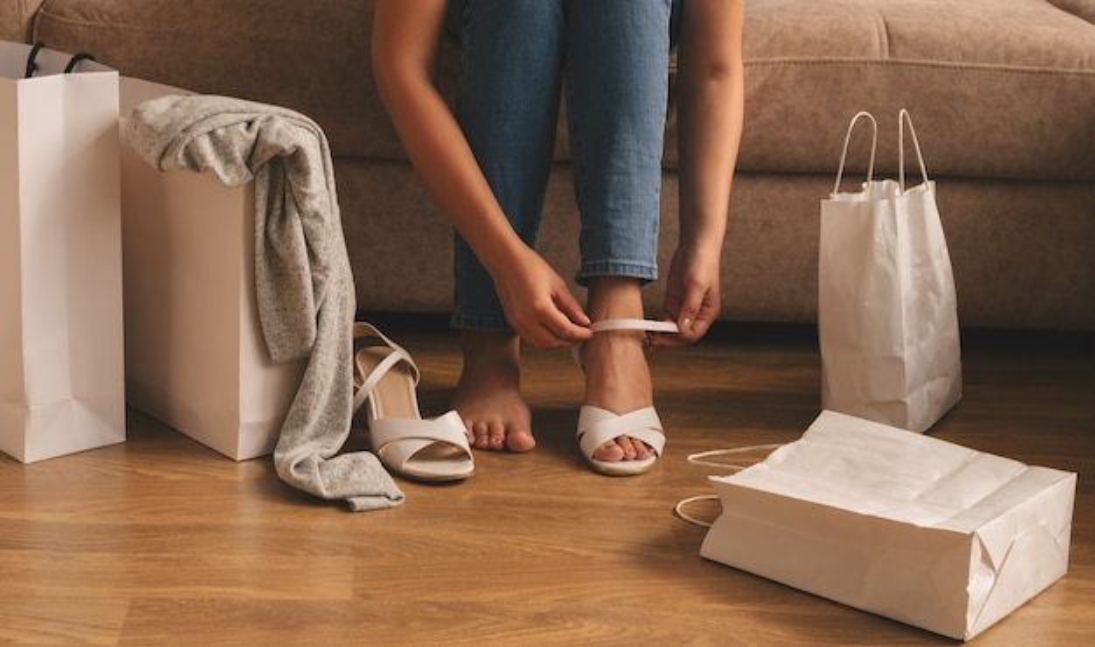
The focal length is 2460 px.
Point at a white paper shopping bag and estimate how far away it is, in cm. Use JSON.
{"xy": [198, 305], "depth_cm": 256.8}
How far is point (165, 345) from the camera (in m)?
2.641
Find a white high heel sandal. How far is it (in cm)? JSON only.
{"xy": [627, 422], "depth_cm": 259.0}
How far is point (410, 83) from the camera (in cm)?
264.4
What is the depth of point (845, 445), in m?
2.381
